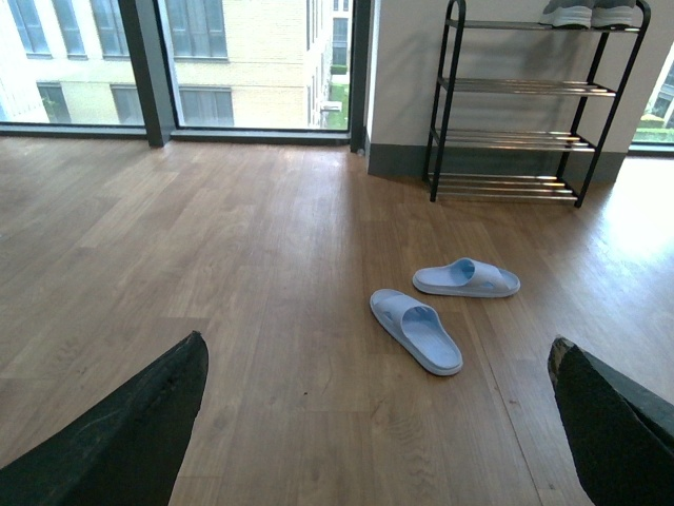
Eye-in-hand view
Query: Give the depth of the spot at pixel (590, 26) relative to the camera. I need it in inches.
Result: approx. 46.7 inches
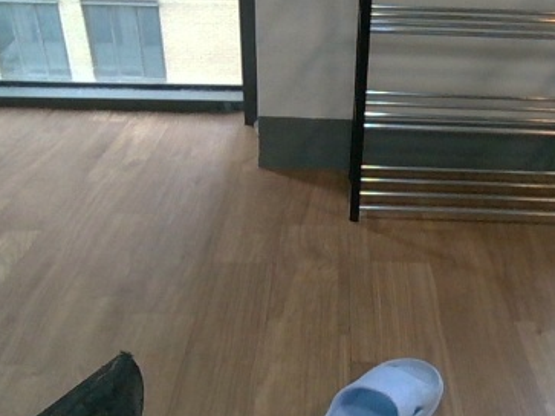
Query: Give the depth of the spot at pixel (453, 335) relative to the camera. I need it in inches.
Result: approx. 32.7 inches
